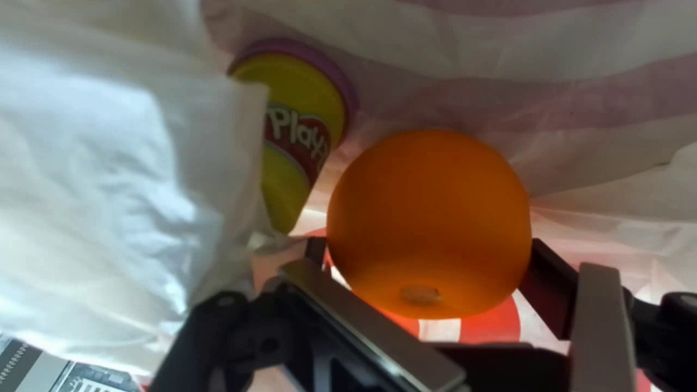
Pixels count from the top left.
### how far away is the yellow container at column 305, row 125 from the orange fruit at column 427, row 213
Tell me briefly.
It's about 4.6 centimeters.

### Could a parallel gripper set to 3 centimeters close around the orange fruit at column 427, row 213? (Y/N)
N

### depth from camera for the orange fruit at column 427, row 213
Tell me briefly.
It's roughly 12.1 centimeters from the lens.

